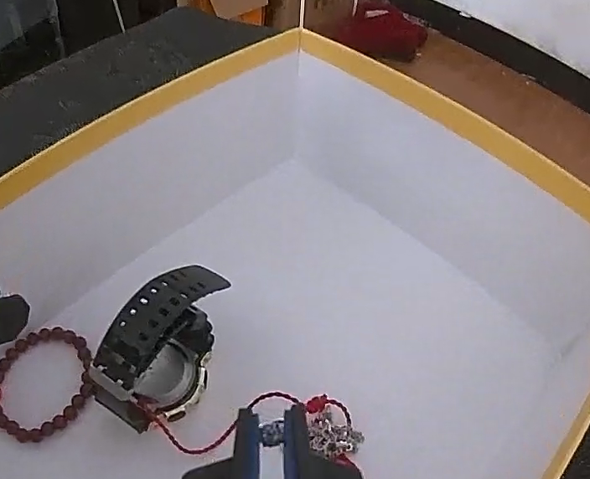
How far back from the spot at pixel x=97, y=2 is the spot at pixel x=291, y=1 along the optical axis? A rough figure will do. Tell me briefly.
About 11 inches further away.
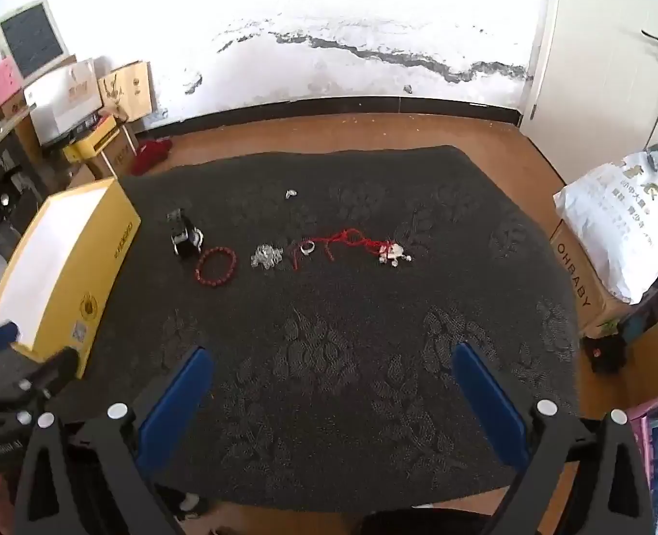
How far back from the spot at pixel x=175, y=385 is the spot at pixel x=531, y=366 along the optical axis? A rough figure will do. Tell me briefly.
About 8 inches further away.
